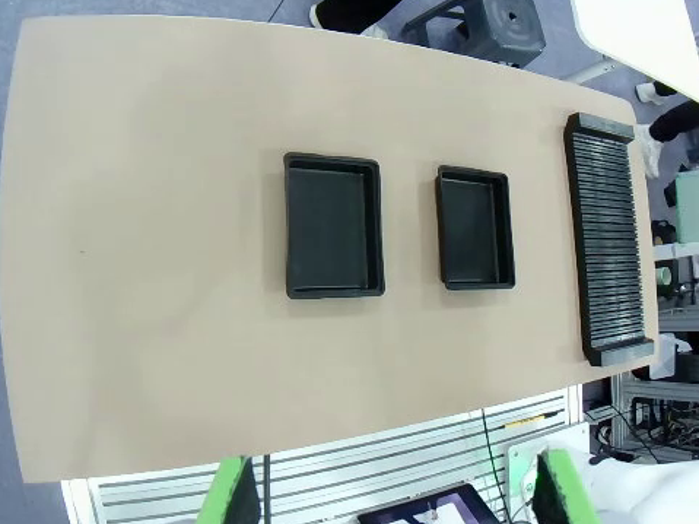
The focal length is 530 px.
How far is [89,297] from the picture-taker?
585 mm

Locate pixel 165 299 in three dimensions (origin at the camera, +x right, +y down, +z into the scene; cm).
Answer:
(-22.8, 4.4, 62.4)

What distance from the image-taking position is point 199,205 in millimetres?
652

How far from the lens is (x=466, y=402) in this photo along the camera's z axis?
31.20 inches

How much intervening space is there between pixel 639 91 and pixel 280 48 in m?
2.576

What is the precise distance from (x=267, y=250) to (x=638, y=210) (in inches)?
31.55

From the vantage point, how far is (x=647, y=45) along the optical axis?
112.9 centimetres

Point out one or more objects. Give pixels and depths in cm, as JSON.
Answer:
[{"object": "trays", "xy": [333, 225], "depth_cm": 72.6}]

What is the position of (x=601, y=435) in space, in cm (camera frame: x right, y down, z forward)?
(111.7, 76.4, 206.2)

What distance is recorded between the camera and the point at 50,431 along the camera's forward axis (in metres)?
0.545

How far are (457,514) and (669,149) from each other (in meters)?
2.675

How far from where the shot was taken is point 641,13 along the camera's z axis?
1141 millimetres

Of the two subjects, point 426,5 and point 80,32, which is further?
point 426,5

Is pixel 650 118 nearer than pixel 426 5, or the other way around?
pixel 426 5

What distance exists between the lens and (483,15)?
1.536 m

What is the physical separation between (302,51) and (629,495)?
91.5 cm

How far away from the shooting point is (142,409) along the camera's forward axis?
59.7 cm

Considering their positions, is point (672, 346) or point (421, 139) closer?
point (421, 139)
